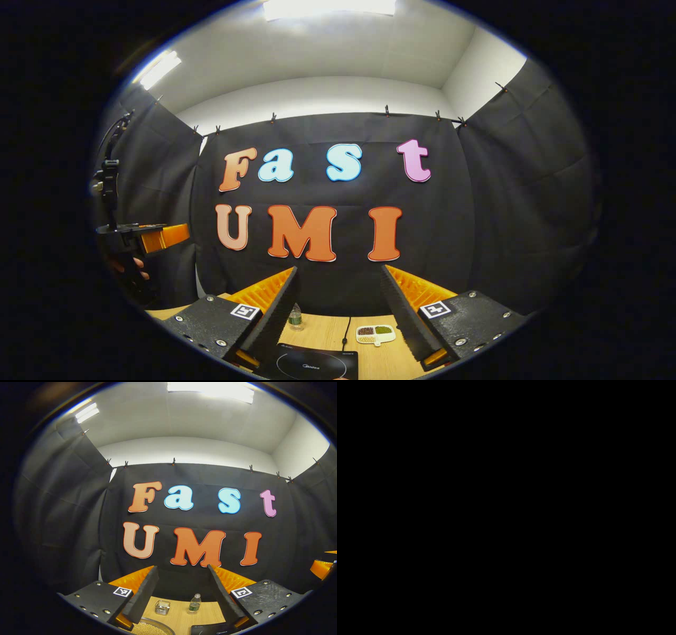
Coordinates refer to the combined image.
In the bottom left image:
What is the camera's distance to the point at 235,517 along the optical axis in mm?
669

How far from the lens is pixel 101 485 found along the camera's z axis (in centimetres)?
96.6

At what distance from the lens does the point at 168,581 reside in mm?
634

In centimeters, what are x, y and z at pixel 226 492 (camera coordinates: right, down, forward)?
(43.2, -14.0, 76.0)

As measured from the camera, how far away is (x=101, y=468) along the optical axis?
0.962 meters

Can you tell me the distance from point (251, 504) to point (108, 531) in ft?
3.770

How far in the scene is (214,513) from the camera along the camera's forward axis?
29.18 inches

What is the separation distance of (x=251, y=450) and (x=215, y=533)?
2015 mm

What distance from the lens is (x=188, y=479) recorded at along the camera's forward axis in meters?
0.925

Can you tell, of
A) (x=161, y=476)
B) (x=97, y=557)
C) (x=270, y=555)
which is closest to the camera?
(x=270, y=555)

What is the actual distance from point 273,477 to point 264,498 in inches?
11.14

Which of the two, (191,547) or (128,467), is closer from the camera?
(191,547)

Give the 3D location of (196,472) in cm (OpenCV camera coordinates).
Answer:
(24.5, -36.7, 93.3)

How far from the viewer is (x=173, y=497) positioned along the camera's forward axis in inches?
34.96

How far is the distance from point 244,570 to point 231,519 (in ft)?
1.411

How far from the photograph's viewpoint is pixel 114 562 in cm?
76.7

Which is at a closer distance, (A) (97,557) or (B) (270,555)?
(B) (270,555)
